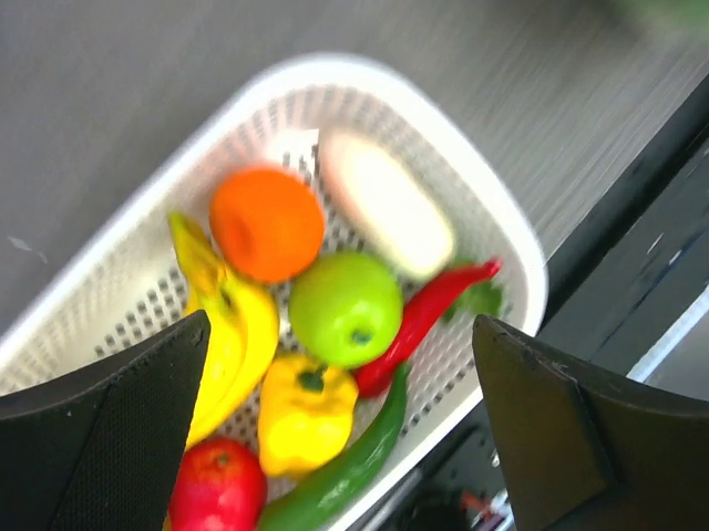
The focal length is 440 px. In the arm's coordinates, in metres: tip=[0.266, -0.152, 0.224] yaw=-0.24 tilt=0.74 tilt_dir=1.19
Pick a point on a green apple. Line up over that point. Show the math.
Green apple: at (346, 306)
Spot straight below the gripper: (319, 262)
Error right in the picture ≈ 0.014 m
Error up in the picture ≈ -0.025 m
Picture right, in the arm's axes = (cos(yaw), sin(yaw)) = (cos(-0.24), sin(-0.24)) = (0.971, -0.238)
Picture up, in the arm's axes = (-sin(yaw), cos(yaw)) = (0.238, 0.971)
Move = error right × picture right + error up × picture up = 0.014 × (0.971, -0.238) + (-0.025) × (0.238, 0.971) = (0.008, -0.028) m
New position = tip + move = (0.266, -0.152) + (0.008, -0.028) = (0.274, -0.180) m
Length of the move = √(0.008² + (-0.028)²) = 0.029 m
Lined up to begin with (within 0.02 m)? 0.029 ≥ 0.02, so no
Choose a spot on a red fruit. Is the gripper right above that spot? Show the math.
Red fruit: at (219, 486)
Spot straight below the gripper: (319, 262)
Error right in the picture ≈ -0.074 m
Error up in the picture ≈ -0.157 m
Picture right, in the arm's axes = (cos(yaw), sin(yaw)) = (cos(-0.24), sin(-0.24)) = (0.971, -0.238)
Picture up, in the arm's axes = (-sin(yaw), cos(yaw)) = (0.238, 0.971)
Move = error right × picture right + error up × picture up = -0.074 × (0.971, -0.238) + (-0.157) × (0.238, 0.971) = (-0.109, -0.135) m
New position = tip + move = (0.266, -0.152) + (-0.109, -0.135) = (0.157, -0.287) m
Length of the move = √((-0.109)² + (-0.135)²) = 0.174 m
Lined up (within 0.02 m)? 0.174 ≥ 0.02, so no
